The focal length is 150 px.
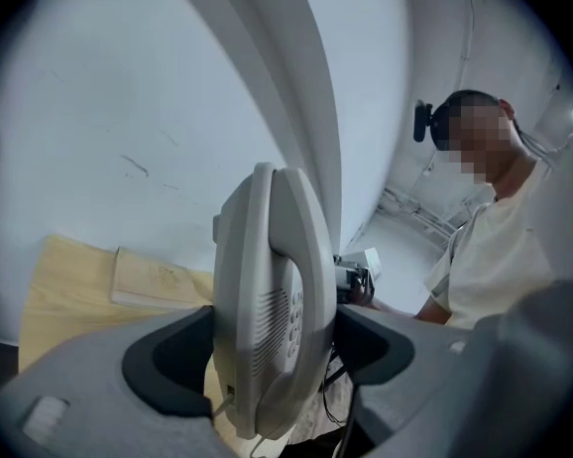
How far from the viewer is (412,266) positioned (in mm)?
2658

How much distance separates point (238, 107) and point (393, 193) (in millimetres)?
3229

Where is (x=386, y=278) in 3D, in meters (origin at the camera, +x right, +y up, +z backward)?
(2.138, -1.033, -2.796)

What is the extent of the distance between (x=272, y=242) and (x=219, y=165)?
42.6cm

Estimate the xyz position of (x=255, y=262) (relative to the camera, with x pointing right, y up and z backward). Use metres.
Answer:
(-0.019, -0.021, -0.090)

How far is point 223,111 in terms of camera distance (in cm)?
33.1

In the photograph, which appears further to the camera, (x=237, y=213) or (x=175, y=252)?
(x=175, y=252)

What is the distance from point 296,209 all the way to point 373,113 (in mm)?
889

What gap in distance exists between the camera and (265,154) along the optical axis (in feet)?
1.705

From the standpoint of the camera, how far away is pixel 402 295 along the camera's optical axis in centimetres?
253.6

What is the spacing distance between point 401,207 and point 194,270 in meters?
3.604

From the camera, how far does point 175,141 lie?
287mm

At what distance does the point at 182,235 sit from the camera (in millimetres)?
433

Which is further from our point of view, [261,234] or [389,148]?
[389,148]

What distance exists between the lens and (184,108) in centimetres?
25.8

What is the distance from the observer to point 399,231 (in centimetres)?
300.6

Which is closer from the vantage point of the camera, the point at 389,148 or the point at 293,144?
the point at 293,144
